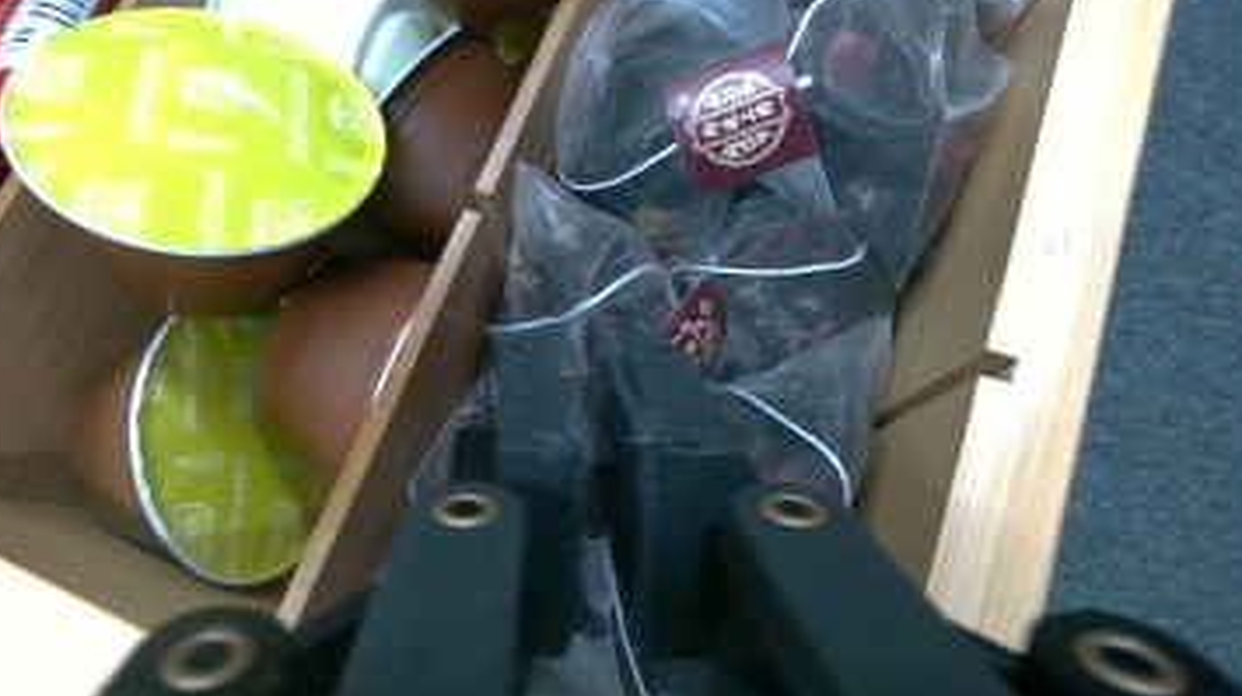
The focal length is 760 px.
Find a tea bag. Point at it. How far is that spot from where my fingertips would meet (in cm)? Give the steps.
Where the fingertips would meet: pixel (576, 383), depth ≈ 11.2 cm
Tea bag: pixel (897, 57), depth ≈ 11.6 cm
Forward = object depth − fingertip depth = 11.6 − 11.2 = 0.4 cm
Right of the fingertips ≈ 5.0 cm
Down from the fingertips ≈ -5.0 cm
Straight-line distance = √(forward² + right² + down²) = √(0.4² + 5.0² + (-5.0)²) = 7.1 cm
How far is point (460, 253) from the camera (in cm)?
10.9
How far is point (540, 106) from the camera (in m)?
0.116
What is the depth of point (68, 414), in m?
0.137
